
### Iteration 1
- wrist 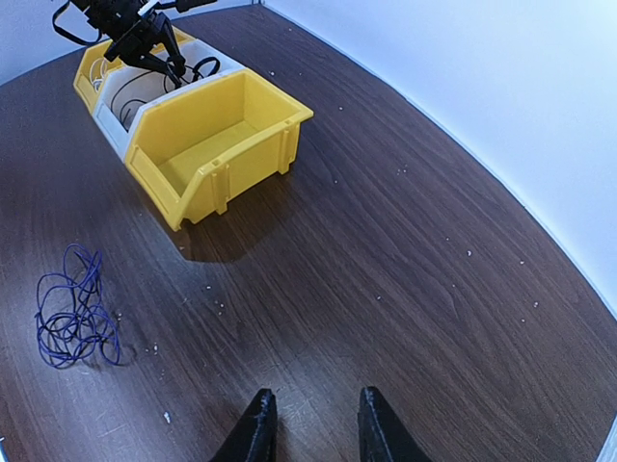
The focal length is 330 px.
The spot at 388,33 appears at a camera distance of 51.2 cm.

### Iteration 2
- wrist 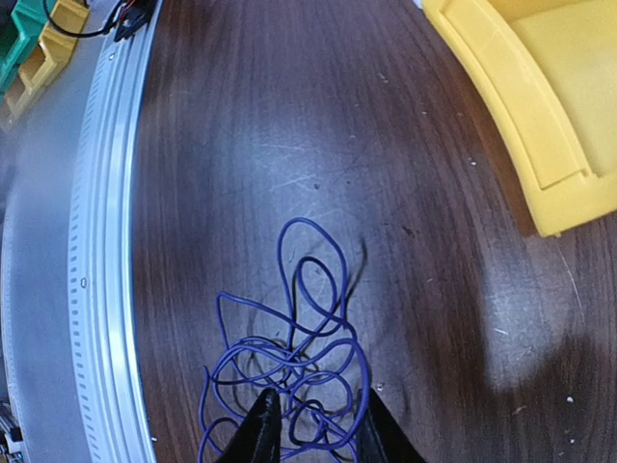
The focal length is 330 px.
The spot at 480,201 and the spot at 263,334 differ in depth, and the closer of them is the spot at 480,201.
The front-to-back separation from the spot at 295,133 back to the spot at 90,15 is 26.3 cm.
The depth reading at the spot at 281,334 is 16.5 cm.
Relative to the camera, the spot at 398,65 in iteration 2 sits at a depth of 15.9 cm.

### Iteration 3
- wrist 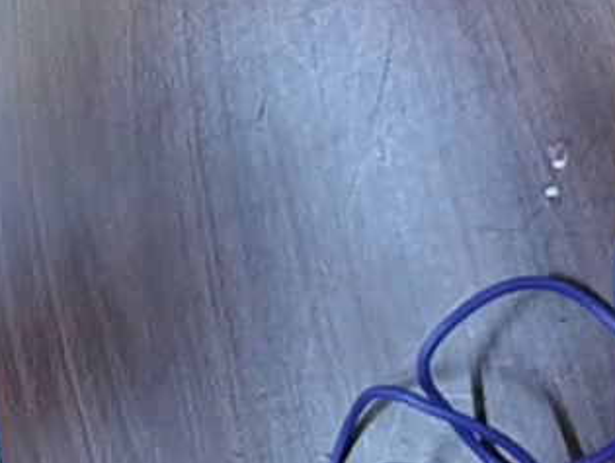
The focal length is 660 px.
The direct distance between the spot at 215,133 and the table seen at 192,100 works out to 1.1 cm.

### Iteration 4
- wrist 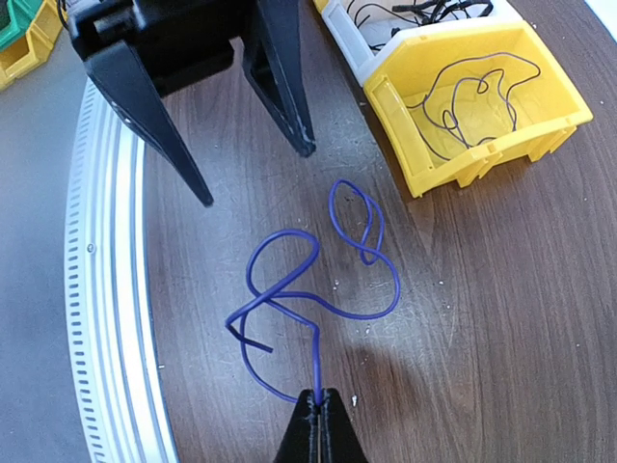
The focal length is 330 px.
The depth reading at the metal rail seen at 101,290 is 30.0 cm.
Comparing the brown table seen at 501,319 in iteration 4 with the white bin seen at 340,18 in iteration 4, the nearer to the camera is the brown table.
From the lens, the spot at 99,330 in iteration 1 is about 24.5 cm away.
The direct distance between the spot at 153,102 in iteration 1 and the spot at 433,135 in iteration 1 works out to 40.2 cm.
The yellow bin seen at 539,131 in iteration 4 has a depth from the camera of 20.5 cm.
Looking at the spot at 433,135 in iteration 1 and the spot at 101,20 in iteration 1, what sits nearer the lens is the spot at 101,20 in iteration 1.
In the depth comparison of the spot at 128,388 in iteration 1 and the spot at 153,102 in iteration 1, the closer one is the spot at 128,388 in iteration 1.
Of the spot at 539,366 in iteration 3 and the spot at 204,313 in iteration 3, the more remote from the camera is the spot at 204,313 in iteration 3.
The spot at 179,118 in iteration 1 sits 33.8 cm from the camera.
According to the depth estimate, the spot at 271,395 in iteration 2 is 8.7 cm from the camera.
